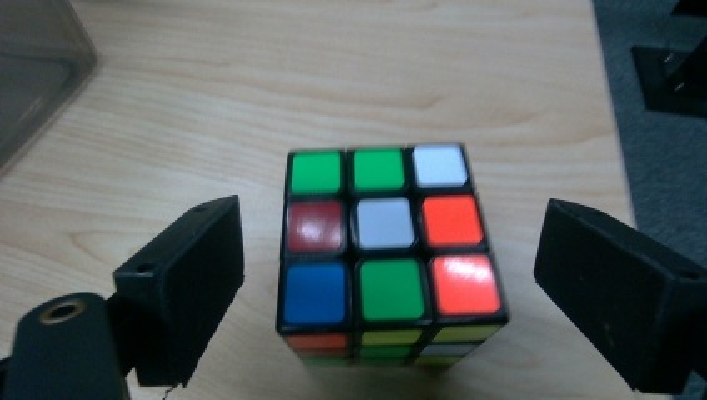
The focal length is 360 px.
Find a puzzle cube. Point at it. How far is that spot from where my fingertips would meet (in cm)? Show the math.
Where the fingertips would meet: pixel (381, 220), depth: about 11.2 cm
Puzzle cube: pixel (389, 254), depth: about 9.5 cm
Ahead = object depth - fingertip depth = 9.5 - 11.2 = -1.7 cm
Right of the fingertips: about 0.1 cm
Down from the fingertips: about 0.8 cm
Total distance = sqrt(ahead^2 + right^2 + down^2) = sqrt((-1.7)^2 + 0.1^2 + 0.8^2) = 1.9 cm
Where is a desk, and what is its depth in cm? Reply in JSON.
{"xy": [350, 75], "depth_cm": 21.9}
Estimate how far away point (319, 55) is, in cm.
23.0
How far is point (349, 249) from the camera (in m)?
0.096
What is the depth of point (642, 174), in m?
0.928
